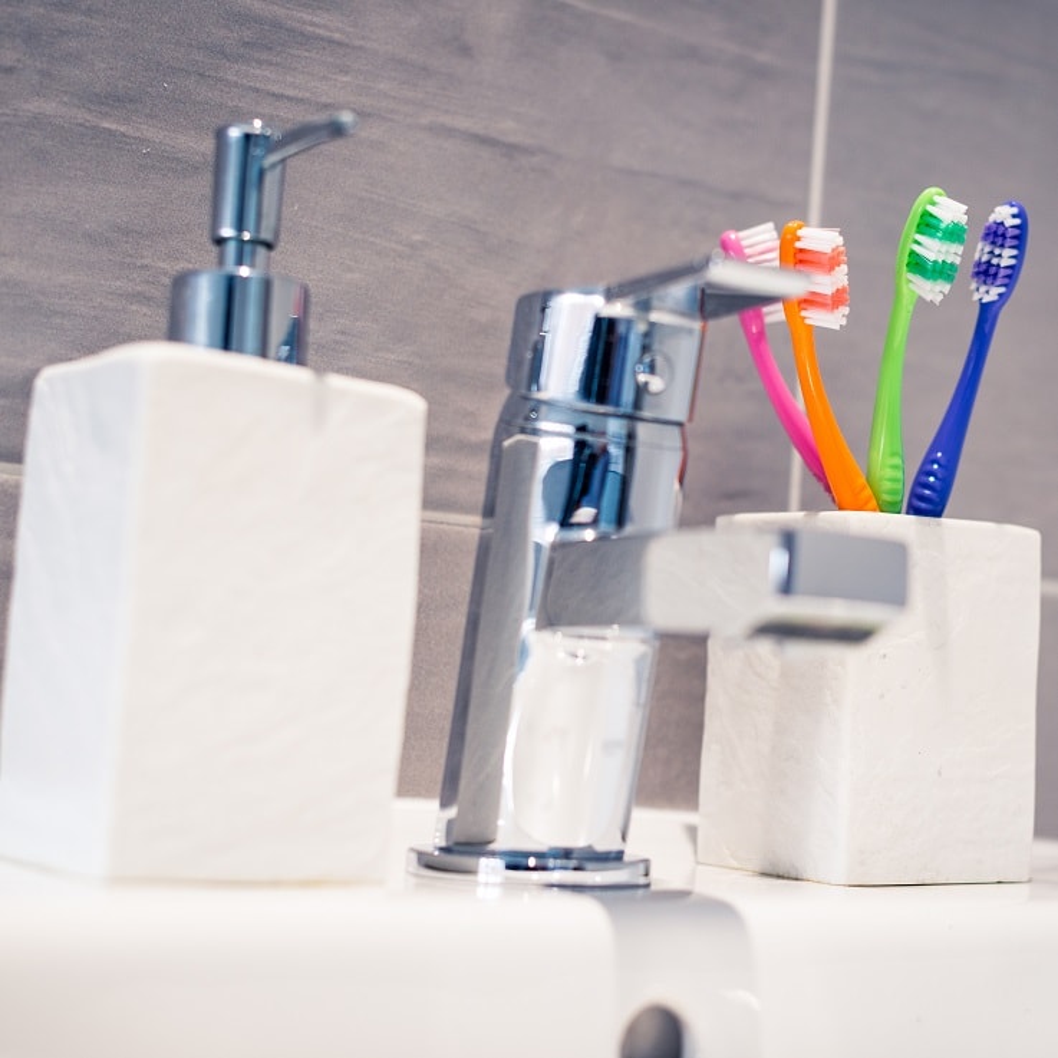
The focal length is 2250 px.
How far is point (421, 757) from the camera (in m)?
0.67
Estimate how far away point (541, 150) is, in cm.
69.1
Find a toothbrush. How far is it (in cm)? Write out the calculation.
Position in the image: (913, 282)
Opposite edges: (879, 506), (939, 190)
Span in pixels = sqrt((939 - 879)**2 + (506 - 190)**2) = 322 px
Actual span ~ 9.0 cm
Depth = focal length * actual span / span in pixels = 2250 * 9.0 / 322 = 62.9 cm
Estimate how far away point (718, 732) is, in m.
0.64
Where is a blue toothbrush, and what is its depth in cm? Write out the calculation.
Position in the image: (991, 302)
Opposite edges: (925, 514), (1017, 204)
Span in pixels = sqrt((1017 - 925)**2 + (514 - 204)**2) = 323 px
Actual span ~ 9.0 cm
Depth = focal length * actual span / span in pixels = 2250 * 9.0 / 323 = 62.7 cm
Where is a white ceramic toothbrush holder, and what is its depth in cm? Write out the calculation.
Position in the image: (885, 724)
Opposite edges: (758, 870), (1040, 540)
Span in pixels = sqrt((1040 - 758)**2 + (870 - 540)**2) = 434 px
Actual span ~ 11.8 cm
Depth = focal length * actual span / span in pixels = 2250 * 11.8 / 434 = 61.2 cm
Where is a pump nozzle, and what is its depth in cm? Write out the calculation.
Position in the image: (249, 246)
Opposite edges: (228, 349), (274, 131)
Span in pixels = sqrt((274 - 228)**2 + (349 - 131)**2) = 223 px
Actual span ~ 5.2 cm
Depth = focal length * actual span / span in pixels = 2250 * 5.2 / 223 = 52.5 cm
